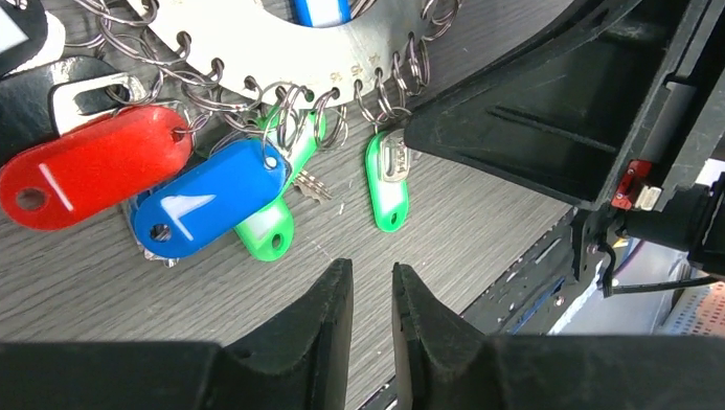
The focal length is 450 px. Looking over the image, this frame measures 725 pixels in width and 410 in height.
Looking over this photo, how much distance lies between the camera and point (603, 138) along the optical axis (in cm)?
16.1

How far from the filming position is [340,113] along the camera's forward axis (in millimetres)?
179

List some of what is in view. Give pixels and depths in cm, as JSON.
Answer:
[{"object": "keys", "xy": [205, 197], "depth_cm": 13.7}]

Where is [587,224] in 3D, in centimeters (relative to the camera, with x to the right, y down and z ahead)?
(18.7, 1.6, 36.8)

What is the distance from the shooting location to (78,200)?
0.386 ft

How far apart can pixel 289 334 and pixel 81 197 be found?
73mm

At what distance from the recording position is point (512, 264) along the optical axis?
31.8 centimetres

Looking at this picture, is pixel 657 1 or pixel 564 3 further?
pixel 564 3

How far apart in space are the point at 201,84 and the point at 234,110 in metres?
0.01

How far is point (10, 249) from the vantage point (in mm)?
119

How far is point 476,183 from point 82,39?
19.8 centimetres

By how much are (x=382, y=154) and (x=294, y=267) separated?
0.198ft

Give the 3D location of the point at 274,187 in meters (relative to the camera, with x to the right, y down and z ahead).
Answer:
(-0.028, -0.005, 0.146)

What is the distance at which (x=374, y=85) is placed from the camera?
0.587 ft

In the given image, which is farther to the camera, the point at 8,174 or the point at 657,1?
the point at 657,1

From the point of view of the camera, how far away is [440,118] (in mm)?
176

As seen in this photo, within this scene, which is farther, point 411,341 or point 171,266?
point 171,266

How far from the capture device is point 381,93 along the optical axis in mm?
189
